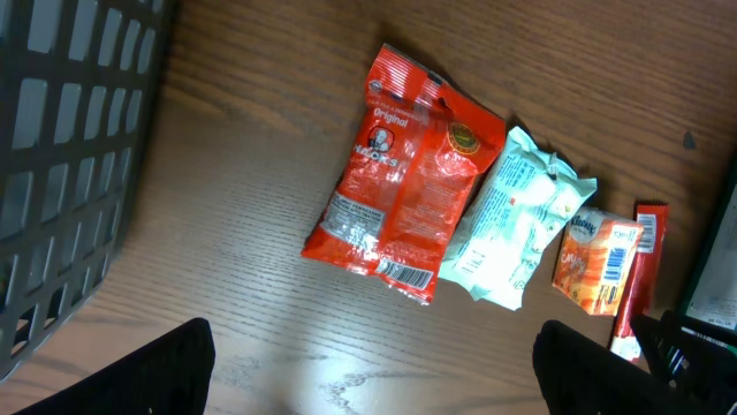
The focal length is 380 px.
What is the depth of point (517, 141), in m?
0.283
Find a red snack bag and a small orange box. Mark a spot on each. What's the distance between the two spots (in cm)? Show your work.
Red snack bag: pixel (431, 137), depth: about 25.8 cm
Small orange box: pixel (602, 235), depth: about 27.1 cm
Difference across the image: about 14.5 cm
Depth difference = 27.1 - 25.8 = 1.3 cm
Straight-line distance = sqrt(difference across the image^2 + depth difference^2) = sqrt(14.5^2 + 1.3^2) = 14.6 cm
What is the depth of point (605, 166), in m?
0.309
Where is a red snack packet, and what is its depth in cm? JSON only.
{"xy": [638, 293], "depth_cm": 32.5}
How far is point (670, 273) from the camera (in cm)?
33.6
